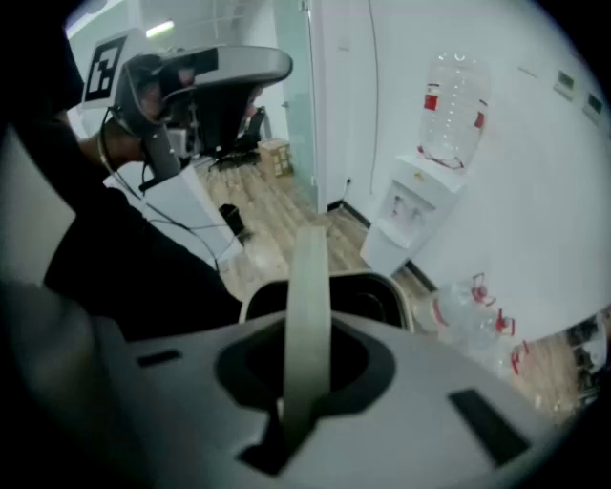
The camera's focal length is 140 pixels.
pixel (347, 204) depth from viewpoint: 1.4 m
pixel (420, 167) z-depth: 0.4 m
pixel (334, 255)/pixel (373, 127) closer to camera: pixel (373, 127)
distant one of pixel (357, 220), pixel (283, 201): pixel (283, 201)
pixel (284, 211) depth (from camera): 1.6 m
